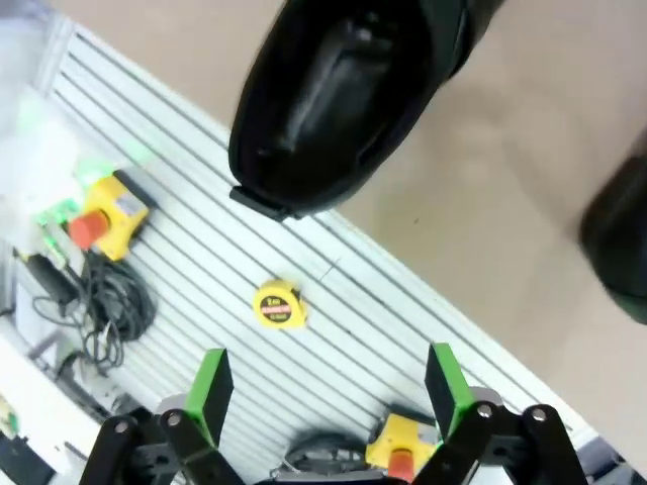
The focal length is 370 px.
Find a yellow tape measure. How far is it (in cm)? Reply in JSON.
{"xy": [278, 304], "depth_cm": 42.4}
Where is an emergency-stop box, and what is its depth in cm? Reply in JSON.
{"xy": [105, 216], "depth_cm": 38.3}
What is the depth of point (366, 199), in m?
0.231
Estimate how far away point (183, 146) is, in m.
0.394
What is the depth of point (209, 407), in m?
0.104
